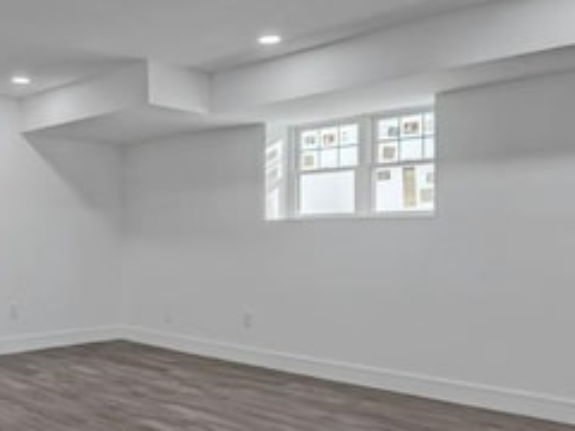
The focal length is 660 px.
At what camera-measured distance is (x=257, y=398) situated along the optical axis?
4857 mm

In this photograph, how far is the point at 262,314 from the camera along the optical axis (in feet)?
20.1

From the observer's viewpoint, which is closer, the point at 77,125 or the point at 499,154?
the point at 499,154

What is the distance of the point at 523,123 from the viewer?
4946mm

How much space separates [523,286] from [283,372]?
2053 mm

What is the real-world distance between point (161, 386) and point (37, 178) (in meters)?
2.70

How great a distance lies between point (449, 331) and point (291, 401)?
1.25m

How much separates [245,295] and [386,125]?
1.94 m

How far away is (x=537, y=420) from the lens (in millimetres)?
4719

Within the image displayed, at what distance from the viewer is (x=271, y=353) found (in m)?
6.02

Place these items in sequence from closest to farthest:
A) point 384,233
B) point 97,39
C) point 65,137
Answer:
point 97,39 → point 384,233 → point 65,137

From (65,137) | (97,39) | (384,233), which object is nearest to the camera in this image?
(97,39)

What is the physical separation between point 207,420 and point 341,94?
2.51 meters

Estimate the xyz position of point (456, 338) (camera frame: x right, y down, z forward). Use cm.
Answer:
(113, 89, 513)

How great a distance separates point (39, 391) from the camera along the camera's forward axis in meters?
4.61

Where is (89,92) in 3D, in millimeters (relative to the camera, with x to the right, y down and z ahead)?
(-1751, -1095, 5603)

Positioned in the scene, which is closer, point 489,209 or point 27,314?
point 489,209

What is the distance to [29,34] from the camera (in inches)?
170

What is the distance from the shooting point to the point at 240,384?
209 inches

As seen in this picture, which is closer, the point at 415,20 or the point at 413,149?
the point at 415,20

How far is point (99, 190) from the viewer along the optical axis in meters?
7.02

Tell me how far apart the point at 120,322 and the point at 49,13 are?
4.09 m

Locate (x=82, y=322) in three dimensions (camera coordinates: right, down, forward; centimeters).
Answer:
(-221, 115, 677)
